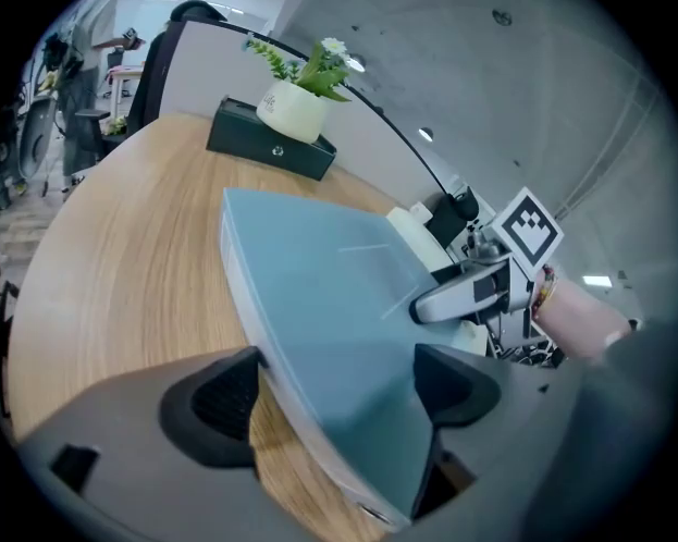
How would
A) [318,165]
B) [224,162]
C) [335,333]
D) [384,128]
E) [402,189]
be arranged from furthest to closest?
[402,189] → [384,128] → [318,165] → [224,162] → [335,333]

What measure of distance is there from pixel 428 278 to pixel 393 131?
59.0 cm

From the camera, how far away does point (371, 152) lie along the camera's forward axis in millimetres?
541

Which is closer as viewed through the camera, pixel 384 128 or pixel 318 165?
pixel 318 165

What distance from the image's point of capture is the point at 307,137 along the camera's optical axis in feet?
0.782

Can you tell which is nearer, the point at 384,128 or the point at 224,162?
the point at 224,162

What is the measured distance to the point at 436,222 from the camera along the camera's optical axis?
98.9 cm

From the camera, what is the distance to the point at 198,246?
0.374ft

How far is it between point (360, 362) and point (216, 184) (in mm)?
241

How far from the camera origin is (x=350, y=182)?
50.4 centimetres

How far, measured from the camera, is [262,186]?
21.5 cm

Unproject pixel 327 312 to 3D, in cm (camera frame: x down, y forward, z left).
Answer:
(2.0, 7.6, 0.6)

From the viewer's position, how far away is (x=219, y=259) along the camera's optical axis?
121mm

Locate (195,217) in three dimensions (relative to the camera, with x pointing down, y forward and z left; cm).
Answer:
(-5.2, 12.4, 14.0)

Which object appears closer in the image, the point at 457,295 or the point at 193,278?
the point at 193,278

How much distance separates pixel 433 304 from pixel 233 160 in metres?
0.338

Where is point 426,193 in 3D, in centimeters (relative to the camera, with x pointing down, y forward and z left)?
(-46.7, 86.4, -52.4)

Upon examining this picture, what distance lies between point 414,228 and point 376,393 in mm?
357

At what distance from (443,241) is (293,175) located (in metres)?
1.243

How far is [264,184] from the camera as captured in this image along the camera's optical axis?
22.1 centimetres

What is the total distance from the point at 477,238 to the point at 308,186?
295 millimetres

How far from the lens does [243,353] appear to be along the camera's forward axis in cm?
6.4

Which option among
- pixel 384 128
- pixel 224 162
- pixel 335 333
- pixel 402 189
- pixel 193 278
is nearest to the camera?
pixel 335 333
